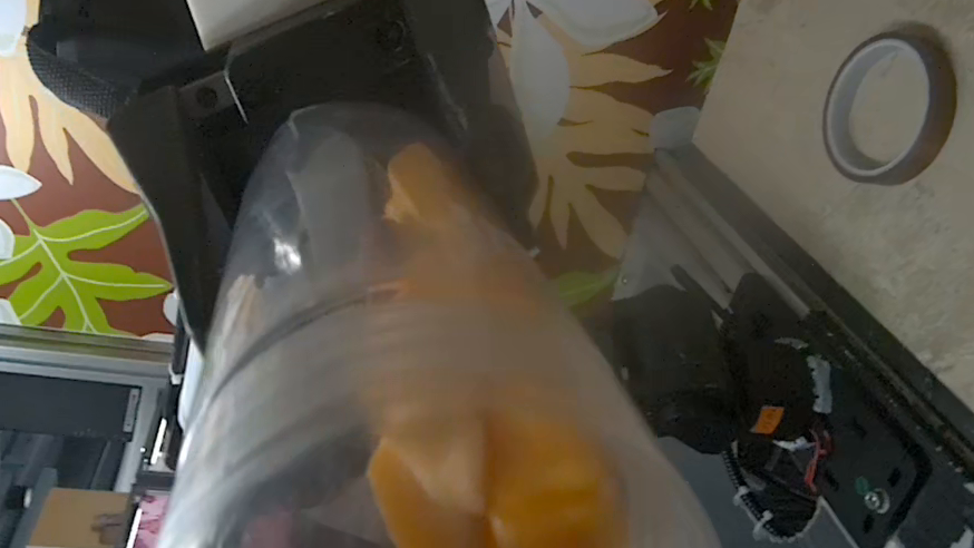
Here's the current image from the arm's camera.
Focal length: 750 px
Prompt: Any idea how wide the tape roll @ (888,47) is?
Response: That'd be about 8.5 centimetres.

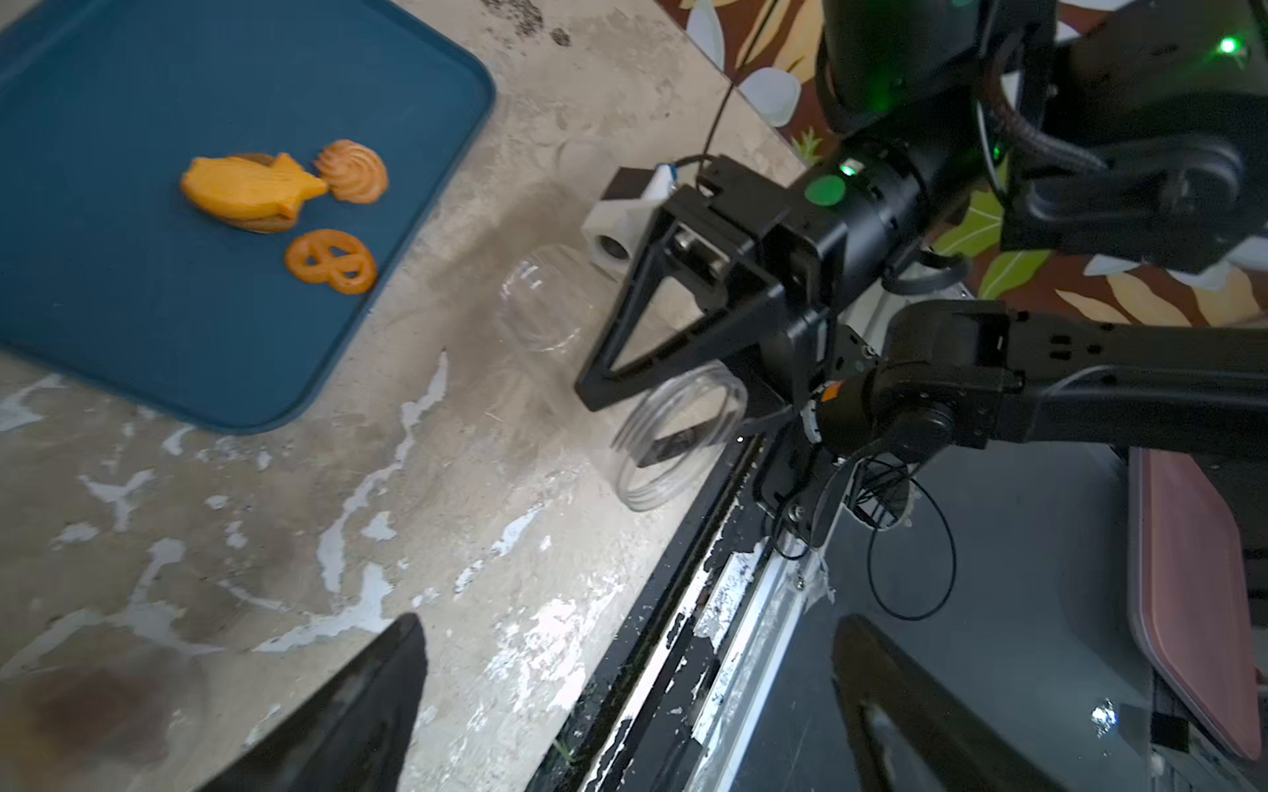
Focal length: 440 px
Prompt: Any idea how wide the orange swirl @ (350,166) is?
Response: That'd be about 3.6 centimetres.

